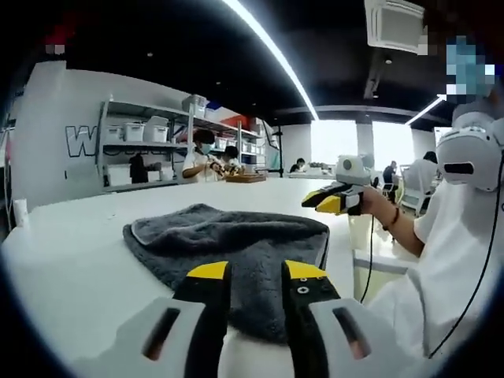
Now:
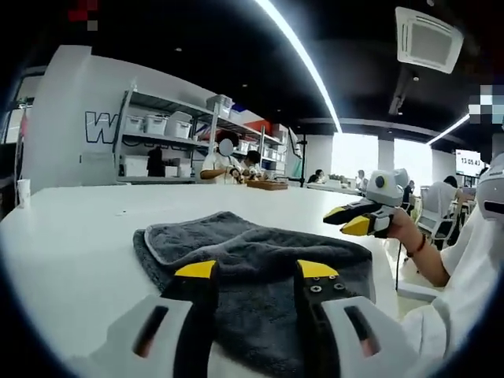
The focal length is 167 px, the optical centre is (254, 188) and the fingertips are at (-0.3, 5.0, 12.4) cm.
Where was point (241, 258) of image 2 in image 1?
[205, 235]
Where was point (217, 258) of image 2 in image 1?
[185, 234]
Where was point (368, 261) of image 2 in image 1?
[323, 234]
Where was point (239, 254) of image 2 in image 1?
[204, 232]
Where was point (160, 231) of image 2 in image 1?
[144, 224]
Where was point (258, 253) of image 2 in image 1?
[218, 229]
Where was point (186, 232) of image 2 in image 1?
[165, 222]
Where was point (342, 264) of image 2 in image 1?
[295, 237]
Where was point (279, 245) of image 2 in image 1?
[237, 222]
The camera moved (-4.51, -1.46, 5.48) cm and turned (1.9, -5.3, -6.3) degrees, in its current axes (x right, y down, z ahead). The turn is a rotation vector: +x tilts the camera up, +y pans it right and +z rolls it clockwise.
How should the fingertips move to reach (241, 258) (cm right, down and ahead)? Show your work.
In image 1: (205, 235)
Lens distortion: too large to triangulate
Estimated depth ≈ 19.1 cm
Right of the camera ≈ -1.6 cm
Down from the camera ≈ 8.6 cm
Offset = (right, down, depth) - fingertips = (-1.6, 8.6, 19.1) - (-0.3, 5.0, 12.4) = (-1.3, 3.6, 6.7) cm
Between the fingers? no
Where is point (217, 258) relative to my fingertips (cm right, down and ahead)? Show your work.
In image 1: (185, 234)
Lens distortion: small
With the camera's turn undone = (185, 234) rotated by (-1.9, 5.3, 6.3) degrees = (197, 231)
Shift in y = 231 - 258 = -27 px
Pixels from centre = 231 - 188 = 43 px
Depth = (focal length × move down - pixels from centre × move ahead) / shift = (167 × (-1.46) - 43 × 5.48) / (-27) = (-243.82 - 235.64) / (-27) = -479.46 / (-27) = 17.8 cm
Right of the camera ≈ -4.3 cm
Down from the camera ≈ 8.1 cm
Offset = (right, down, depth) - fingertips = (-4.3, 8.1, 17.8) - (-0.3, 5.0, 12.4) = (-4.0, 3.1, 5.4) cm
Between the fingers? no
